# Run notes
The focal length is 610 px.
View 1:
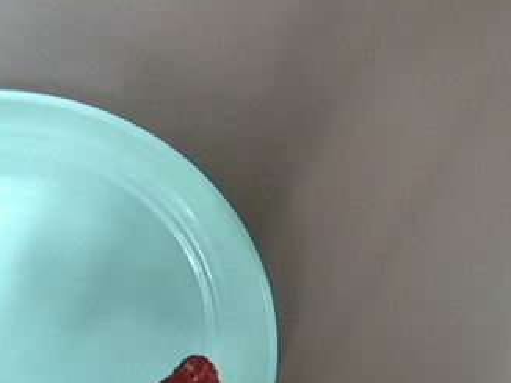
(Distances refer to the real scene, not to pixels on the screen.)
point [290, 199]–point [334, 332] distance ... 6.3 cm
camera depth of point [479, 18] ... 26.9 cm
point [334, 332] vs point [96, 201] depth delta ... 4.3 cm
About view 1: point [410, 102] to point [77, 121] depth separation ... 6.1 cm
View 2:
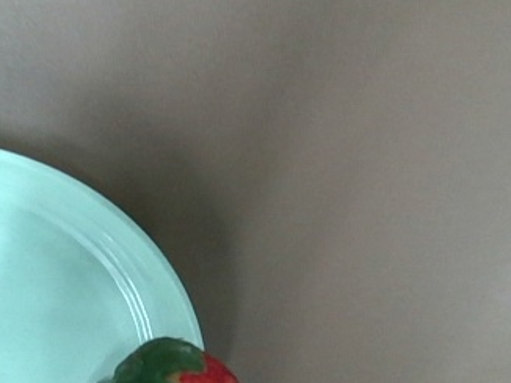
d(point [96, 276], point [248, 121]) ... 8.4 cm
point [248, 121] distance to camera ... 23.9 cm
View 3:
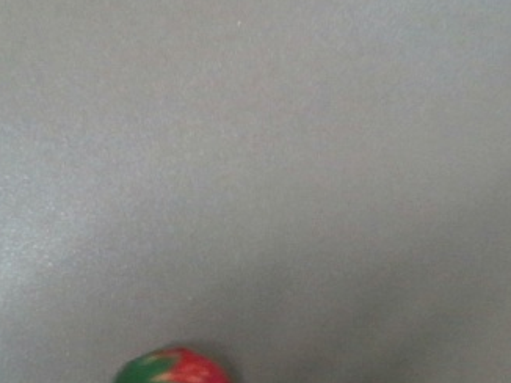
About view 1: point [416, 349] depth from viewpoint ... 28.1 cm
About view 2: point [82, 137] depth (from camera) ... 21.9 cm
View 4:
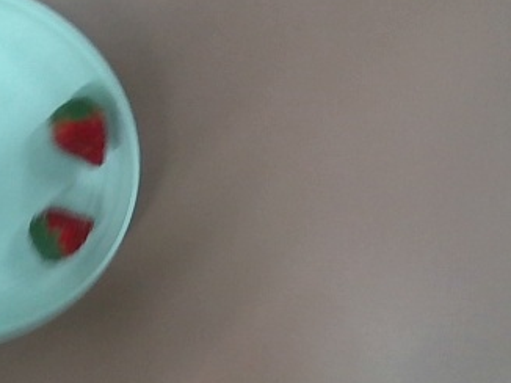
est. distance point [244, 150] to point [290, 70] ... 5.9 cm
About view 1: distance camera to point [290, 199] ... 25.1 cm
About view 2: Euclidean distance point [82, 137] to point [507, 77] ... 18.3 cm
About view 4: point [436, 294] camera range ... 51.9 cm
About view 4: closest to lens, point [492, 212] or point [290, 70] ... point [290, 70]
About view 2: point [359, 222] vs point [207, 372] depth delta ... 12.1 cm
